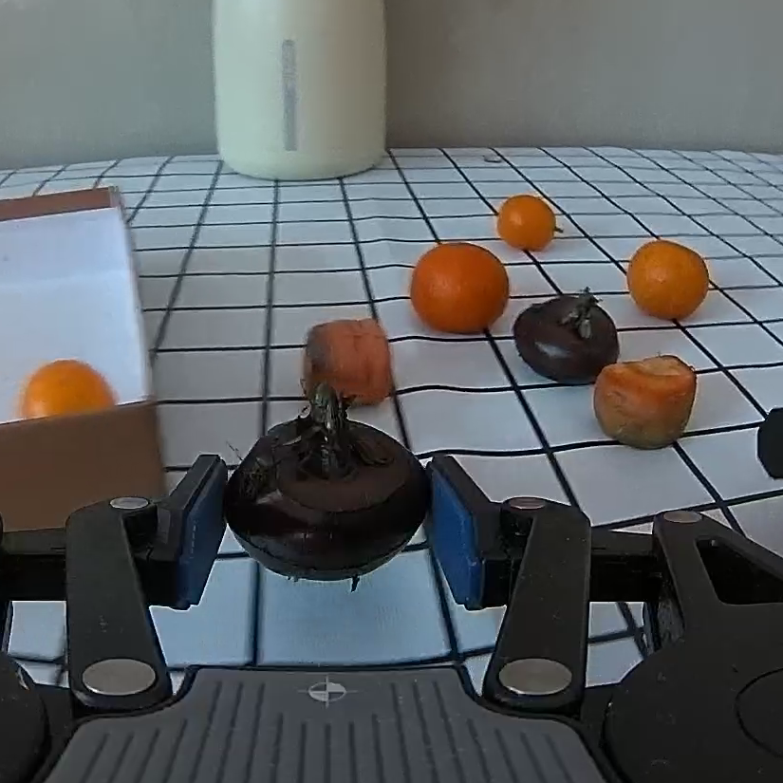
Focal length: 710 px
True or false: from the camera, it is false that the small orange fruit at x=457, y=290 is left of the dark fruit at x=326, y=496?
true
If the arm must stay on the far side of the dark fruit at x=326, y=496 from the small orange fruit at x=457, y=290, which side of the dark fruit at x=326, y=496 should it be on, right or left?
left
Suppose the small orange fruit at x=457, y=290 and the dark fruit at x=326, y=496 were aligned directly in front of the lens, one behind the other. Which would be hidden, the small orange fruit at x=457, y=290 or the dark fruit at x=326, y=496?
the small orange fruit
